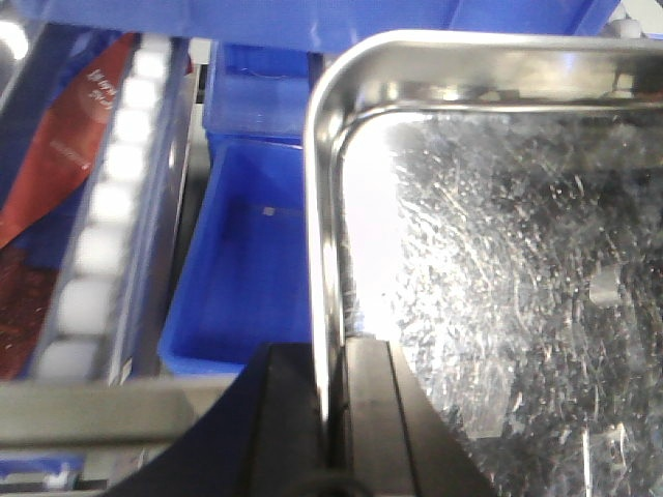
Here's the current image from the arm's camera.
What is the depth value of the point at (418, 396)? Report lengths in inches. 3.6 inches
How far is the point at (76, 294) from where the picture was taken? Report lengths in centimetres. 27.8 centimetres
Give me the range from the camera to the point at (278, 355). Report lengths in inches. 4.2 inches
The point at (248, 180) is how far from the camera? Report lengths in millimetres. 892 millimetres
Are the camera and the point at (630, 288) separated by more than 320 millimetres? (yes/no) no
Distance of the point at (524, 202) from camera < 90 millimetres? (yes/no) no
